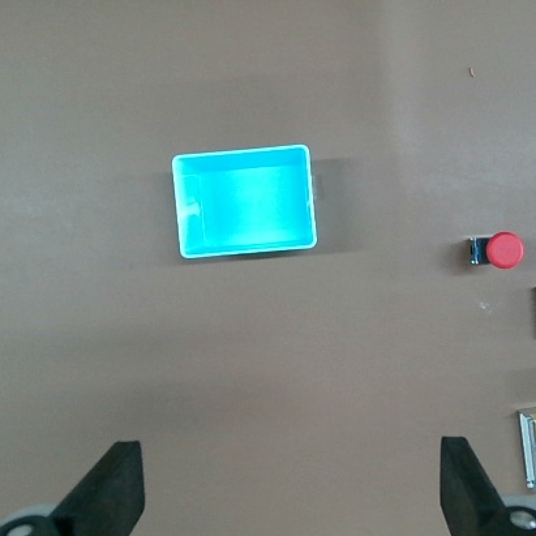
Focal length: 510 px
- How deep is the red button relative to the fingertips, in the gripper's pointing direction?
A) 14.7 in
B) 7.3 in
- A
